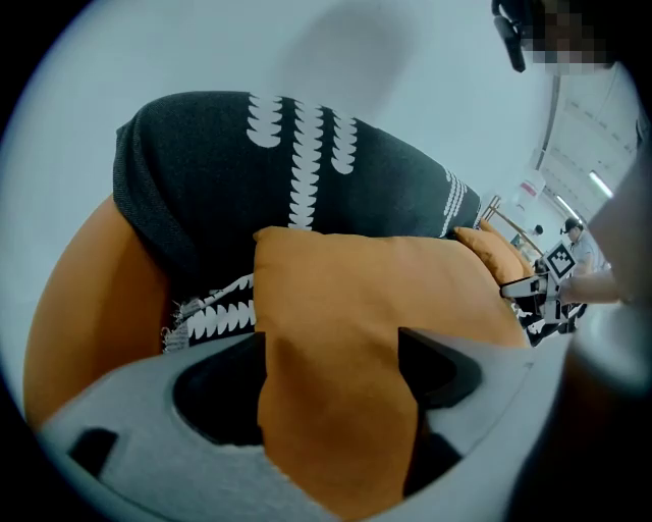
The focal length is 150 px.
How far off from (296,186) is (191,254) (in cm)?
19.2

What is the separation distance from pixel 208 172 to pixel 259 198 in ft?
0.257

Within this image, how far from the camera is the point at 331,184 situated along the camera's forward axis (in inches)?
9.81

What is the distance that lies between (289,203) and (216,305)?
0.193 m

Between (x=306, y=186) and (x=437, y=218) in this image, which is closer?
(x=306, y=186)

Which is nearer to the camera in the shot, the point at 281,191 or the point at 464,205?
the point at 281,191

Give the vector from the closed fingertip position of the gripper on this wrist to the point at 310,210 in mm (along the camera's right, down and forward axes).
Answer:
(-42, -133, 145)

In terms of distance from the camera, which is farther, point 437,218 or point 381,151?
point 437,218

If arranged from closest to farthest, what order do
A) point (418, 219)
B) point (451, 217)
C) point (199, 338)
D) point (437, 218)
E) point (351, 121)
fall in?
point (199, 338), point (351, 121), point (418, 219), point (437, 218), point (451, 217)

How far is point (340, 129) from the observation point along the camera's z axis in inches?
8.26

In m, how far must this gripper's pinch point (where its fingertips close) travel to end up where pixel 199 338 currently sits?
0.197

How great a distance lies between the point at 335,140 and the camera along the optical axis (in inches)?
8.44

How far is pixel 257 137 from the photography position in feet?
0.535

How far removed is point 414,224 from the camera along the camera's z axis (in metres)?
0.436

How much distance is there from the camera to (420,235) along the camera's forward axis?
48.7 centimetres

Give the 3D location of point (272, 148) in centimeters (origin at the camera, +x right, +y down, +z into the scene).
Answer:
(-8.0, -15.1, 18.0)

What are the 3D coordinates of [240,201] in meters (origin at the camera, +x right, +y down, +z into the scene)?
(-0.126, -0.080, 0.194)

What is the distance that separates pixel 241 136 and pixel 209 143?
43mm

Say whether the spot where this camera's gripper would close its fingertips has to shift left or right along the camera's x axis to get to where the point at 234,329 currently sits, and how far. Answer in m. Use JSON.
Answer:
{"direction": "left", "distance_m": 0.143}

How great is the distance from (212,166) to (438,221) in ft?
2.250

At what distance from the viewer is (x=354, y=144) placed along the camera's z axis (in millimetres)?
231

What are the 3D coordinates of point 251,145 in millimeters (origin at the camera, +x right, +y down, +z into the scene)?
(-105, -149, 164)

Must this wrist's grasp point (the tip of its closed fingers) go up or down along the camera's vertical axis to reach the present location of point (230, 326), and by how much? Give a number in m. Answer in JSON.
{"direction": "down", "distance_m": 0.045}

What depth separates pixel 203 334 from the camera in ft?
0.528

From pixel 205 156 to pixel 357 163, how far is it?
0.238m

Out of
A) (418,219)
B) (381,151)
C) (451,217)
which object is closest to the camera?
(381,151)

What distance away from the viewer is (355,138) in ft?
0.745
